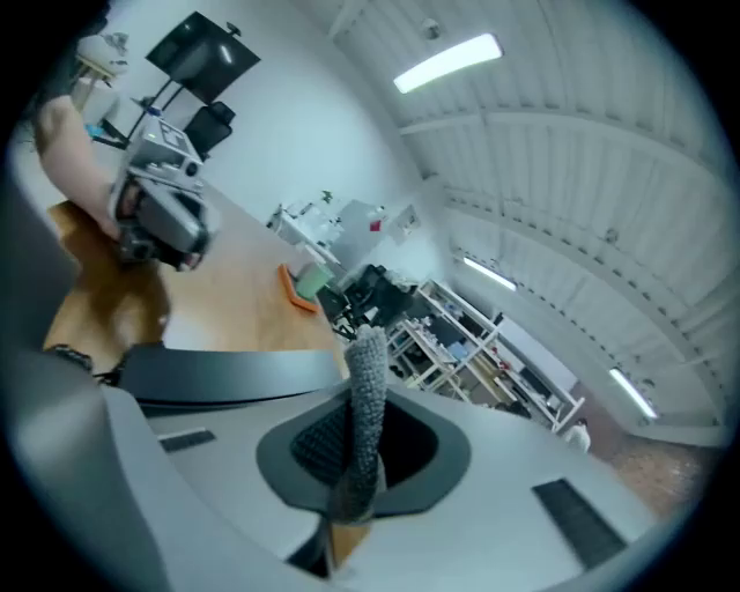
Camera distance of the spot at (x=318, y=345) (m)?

0.384m

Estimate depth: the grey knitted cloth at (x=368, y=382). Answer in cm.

8.1cm

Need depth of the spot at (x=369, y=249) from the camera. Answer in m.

2.648m

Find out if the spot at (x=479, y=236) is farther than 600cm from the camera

no

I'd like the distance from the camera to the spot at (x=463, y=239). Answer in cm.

339.1cm

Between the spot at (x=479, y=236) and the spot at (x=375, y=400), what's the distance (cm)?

361.3cm

